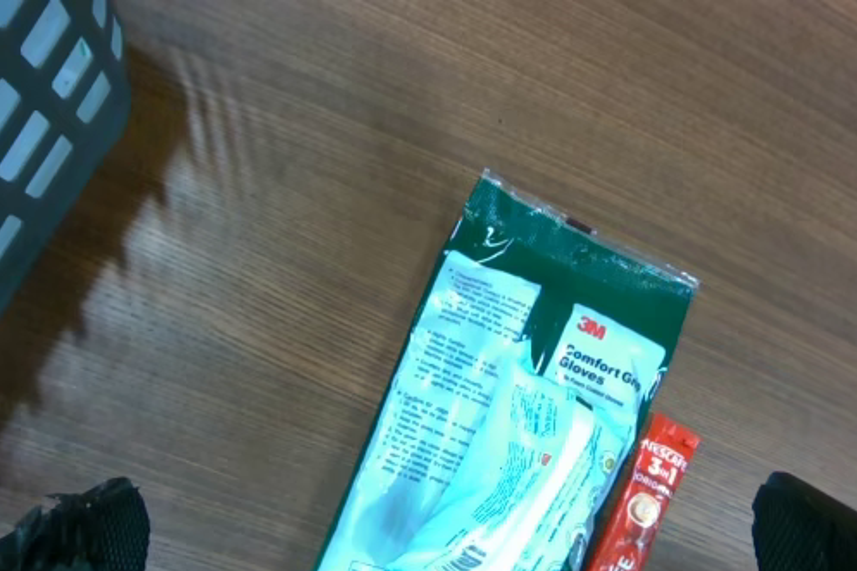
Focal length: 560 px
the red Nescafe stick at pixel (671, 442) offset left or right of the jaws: Right by 0.11 m.
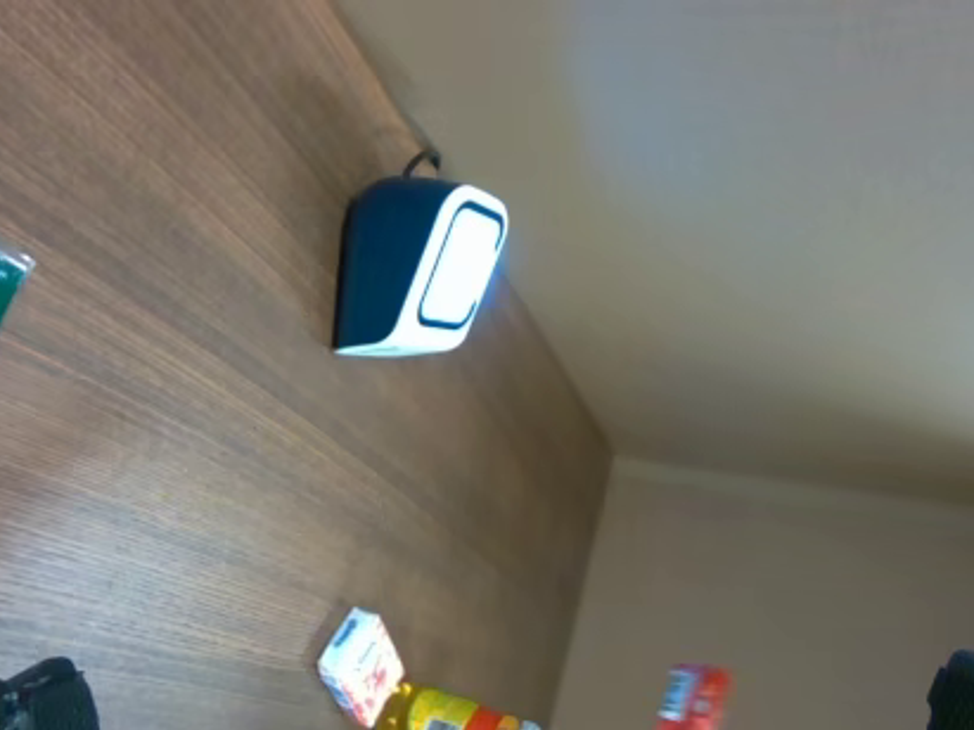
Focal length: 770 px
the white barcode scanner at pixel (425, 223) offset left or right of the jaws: Left by 0.06 m.
